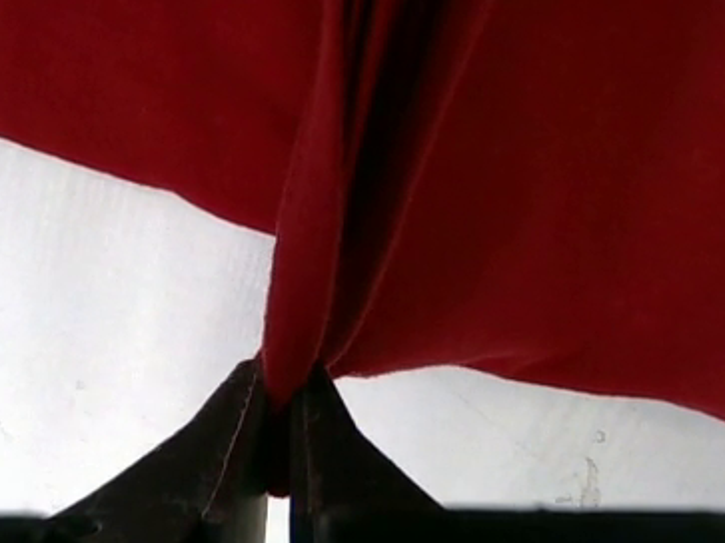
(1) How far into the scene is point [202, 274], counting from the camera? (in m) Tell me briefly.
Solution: Approximately 0.244 metres.
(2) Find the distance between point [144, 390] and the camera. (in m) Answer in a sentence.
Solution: Point [144, 390] sits about 0.261 metres away.
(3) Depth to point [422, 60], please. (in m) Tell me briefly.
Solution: Looks like 0.178 metres.
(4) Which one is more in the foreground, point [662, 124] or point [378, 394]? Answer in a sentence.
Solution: Point [662, 124] is closest.
